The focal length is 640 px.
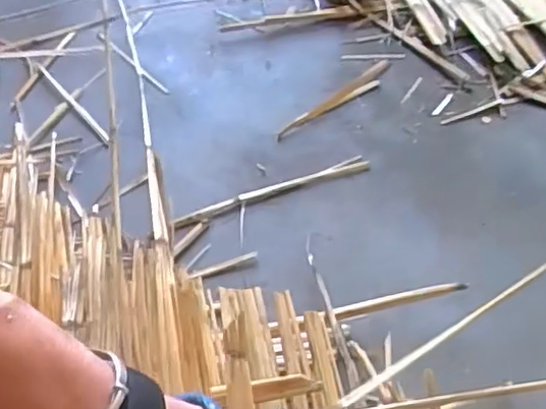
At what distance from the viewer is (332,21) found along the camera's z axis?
78.5 cm

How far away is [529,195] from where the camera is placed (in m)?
0.619

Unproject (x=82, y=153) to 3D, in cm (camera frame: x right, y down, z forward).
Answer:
(-19.7, -5.3, 65.2)

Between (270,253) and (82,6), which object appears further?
(82,6)

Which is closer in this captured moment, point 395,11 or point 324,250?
point 324,250

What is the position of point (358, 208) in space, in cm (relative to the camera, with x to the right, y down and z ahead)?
(8.0, 0.4, 61.4)

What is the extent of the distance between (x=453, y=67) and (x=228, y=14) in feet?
0.884

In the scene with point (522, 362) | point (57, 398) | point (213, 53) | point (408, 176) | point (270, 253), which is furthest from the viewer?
point (213, 53)

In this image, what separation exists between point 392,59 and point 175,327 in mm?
437

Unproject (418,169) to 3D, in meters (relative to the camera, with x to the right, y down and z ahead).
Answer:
(0.141, -0.034, 0.644)

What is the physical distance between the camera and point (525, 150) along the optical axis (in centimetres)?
66.4

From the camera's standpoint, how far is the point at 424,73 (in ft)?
2.407

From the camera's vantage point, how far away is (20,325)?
0.265 meters

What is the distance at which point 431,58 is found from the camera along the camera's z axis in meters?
0.746

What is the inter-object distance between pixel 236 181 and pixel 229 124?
8.1 centimetres

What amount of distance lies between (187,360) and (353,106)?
14.36 inches

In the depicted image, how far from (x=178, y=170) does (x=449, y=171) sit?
265 mm

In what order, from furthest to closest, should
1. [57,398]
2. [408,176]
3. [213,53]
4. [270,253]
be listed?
[213,53] > [408,176] > [270,253] > [57,398]

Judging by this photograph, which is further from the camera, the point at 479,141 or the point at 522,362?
the point at 479,141

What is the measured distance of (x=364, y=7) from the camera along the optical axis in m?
0.789

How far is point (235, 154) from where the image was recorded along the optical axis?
649 mm

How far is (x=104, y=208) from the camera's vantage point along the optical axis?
1.975 ft

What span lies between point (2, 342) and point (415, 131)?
51.3 centimetres
